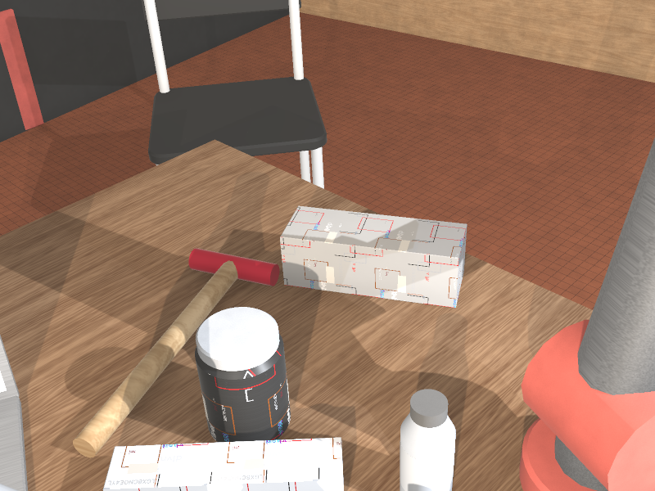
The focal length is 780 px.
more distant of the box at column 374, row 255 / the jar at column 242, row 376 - The box
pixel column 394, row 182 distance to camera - 2645 millimetres
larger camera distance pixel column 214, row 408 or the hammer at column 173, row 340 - The hammer at column 173, row 340
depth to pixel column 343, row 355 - 833 millimetres
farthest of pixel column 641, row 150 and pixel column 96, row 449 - Pixel column 641, row 150
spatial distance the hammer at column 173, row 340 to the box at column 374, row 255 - 239 millimetres
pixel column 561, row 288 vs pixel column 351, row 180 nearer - Pixel column 561, row 288
